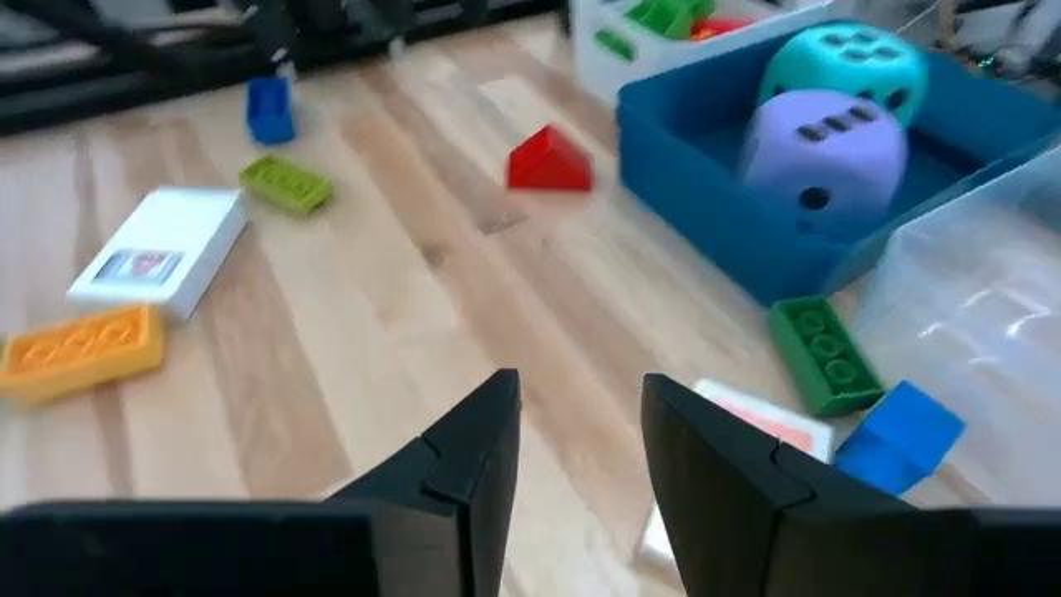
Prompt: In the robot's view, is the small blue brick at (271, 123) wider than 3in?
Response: nope

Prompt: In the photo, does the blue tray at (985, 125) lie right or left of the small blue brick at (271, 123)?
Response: right

